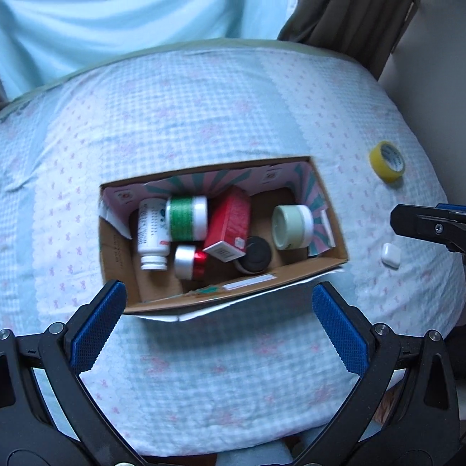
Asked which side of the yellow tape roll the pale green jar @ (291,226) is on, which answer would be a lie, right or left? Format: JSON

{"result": "right"}

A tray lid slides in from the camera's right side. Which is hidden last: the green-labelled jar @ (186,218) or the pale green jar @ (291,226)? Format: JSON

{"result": "the green-labelled jar"}

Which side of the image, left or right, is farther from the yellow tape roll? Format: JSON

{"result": "left"}

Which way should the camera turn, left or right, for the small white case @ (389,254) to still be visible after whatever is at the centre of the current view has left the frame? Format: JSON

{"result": "right"}

